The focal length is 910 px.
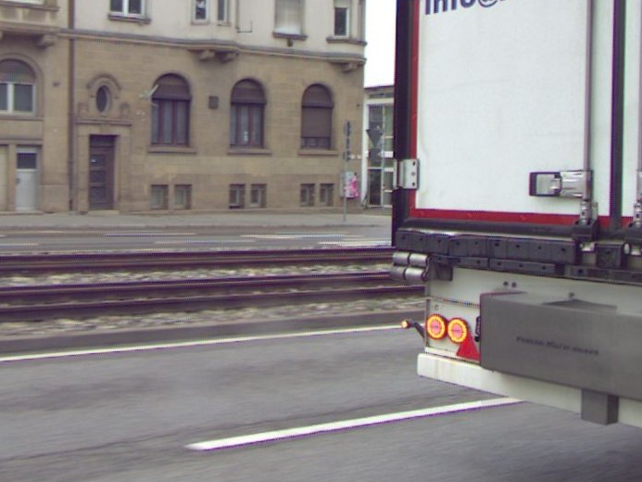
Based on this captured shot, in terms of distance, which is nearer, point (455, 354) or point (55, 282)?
point (455, 354)

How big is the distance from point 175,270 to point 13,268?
2.38m

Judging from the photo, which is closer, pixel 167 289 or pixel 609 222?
pixel 609 222

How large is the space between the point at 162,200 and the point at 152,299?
76.2 ft

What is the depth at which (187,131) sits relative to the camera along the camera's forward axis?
111 feet

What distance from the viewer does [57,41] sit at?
2960 cm

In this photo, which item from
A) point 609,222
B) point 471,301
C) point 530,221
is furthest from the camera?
point 471,301

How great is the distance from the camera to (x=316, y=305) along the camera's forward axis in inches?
414

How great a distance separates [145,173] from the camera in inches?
1280

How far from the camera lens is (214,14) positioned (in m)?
33.4

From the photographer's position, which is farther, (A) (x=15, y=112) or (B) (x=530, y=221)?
(A) (x=15, y=112)

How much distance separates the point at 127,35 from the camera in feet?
103

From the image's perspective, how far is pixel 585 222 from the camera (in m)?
3.75

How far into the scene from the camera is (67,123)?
30.1 meters

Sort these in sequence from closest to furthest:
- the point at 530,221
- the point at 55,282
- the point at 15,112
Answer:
the point at 530,221
the point at 55,282
the point at 15,112

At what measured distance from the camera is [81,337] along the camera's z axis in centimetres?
824

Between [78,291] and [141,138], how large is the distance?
72.2 feet

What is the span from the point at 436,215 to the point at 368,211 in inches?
15.5

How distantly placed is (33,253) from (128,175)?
17716 millimetres

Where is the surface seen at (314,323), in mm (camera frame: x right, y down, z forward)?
(-105, 838, 10043)

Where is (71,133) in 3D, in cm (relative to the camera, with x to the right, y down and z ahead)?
(-845, -354, 3023)

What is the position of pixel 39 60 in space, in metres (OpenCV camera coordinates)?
(-9.30, -5.78, 29.13)

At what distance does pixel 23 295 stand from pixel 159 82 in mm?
23547
